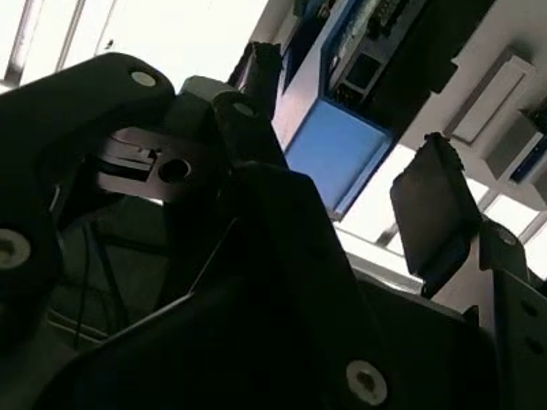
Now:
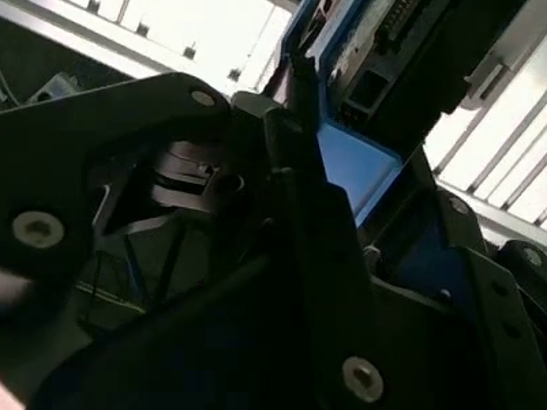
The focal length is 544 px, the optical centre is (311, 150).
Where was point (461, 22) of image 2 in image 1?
moved
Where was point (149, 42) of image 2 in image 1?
hidden
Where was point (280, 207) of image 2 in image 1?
on the gripper
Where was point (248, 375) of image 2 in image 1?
on the gripper
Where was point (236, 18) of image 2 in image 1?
hidden
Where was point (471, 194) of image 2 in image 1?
hidden
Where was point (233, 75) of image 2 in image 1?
hidden
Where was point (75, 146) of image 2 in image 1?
on the gripper
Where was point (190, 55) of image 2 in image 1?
hidden
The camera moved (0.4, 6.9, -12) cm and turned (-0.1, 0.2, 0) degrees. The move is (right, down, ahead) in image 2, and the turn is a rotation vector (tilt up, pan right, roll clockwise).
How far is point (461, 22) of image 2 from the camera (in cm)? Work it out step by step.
Same point in image 1: it moved, so can't triangulate
Depth by eye ~ 10.5 cm
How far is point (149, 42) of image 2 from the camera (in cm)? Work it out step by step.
Same point in image 1: hidden, so can't triangulate
Depth by eye ~ 42.4 cm
